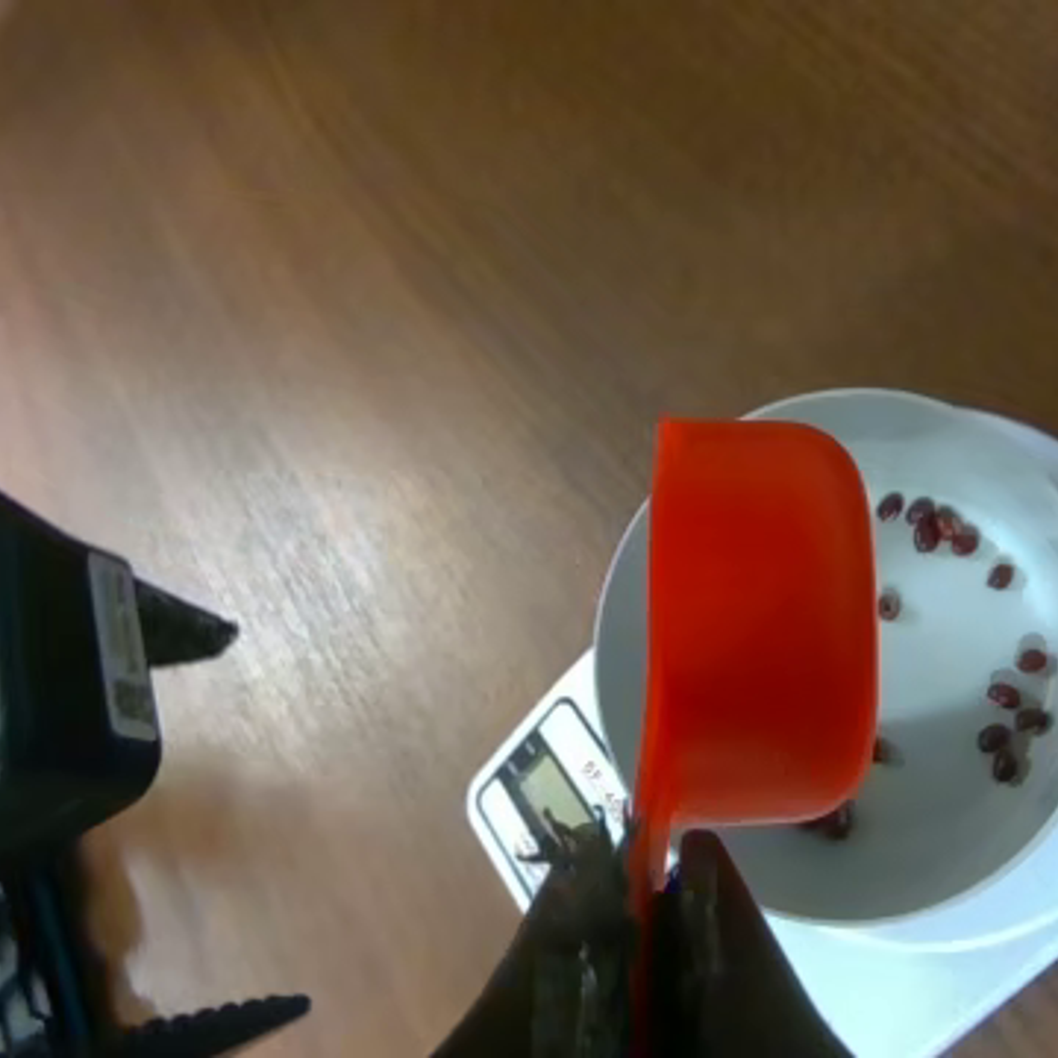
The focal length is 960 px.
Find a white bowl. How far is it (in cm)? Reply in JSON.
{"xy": [947, 824], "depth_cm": 22.2}
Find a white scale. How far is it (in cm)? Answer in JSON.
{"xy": [900, 997], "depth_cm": 24.7}
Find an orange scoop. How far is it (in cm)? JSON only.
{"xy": [803, 674], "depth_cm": 10.2}
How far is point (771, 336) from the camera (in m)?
0.34
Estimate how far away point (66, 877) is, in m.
0.45
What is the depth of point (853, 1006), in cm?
25.2
